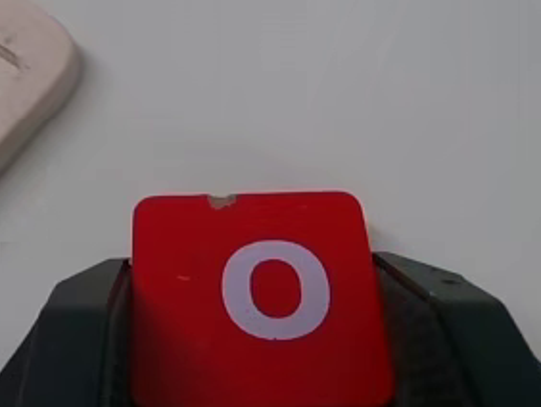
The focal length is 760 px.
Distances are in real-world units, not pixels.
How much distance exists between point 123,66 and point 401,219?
0.181 feet

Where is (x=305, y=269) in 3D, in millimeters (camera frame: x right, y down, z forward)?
(4, 8, 98)

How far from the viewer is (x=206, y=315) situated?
0.093 metres

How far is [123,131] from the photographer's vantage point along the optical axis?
0.131 m

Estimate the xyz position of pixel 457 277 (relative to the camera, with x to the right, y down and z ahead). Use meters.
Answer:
(0.021, 0.008, 0.093)

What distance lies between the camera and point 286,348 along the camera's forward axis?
3.64 inches

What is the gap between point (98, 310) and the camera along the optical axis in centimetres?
7.8

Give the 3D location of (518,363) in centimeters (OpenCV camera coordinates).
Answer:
(2.3, 1.5, 7.4)

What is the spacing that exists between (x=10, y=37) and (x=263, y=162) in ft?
0.161

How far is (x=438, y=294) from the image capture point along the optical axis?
0.275 ft

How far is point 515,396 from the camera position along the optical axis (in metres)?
0.071

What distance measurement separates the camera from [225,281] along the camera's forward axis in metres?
0.096

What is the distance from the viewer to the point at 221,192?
0.422 feet

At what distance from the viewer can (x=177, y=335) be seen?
92mm
